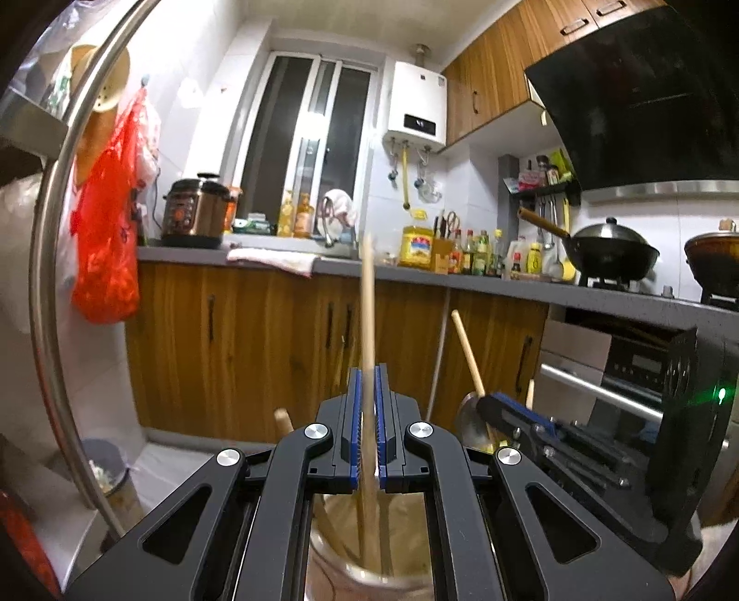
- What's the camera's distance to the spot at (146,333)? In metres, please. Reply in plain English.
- The camera depth at the spot at (146,333) is 0.76 m.
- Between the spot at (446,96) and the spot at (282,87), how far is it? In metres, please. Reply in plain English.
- The straight-line distance between the spot at (282,87) and the spot at (446,96) is 1.04 m.
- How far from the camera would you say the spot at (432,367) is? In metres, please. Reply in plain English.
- Seen from the camera, the spot at (432,367) lies at a depth of 1.08 m.
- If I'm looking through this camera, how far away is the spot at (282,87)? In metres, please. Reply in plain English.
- Relative to the camera, the spot at (282,87) sits at a depth of 1.37 m.
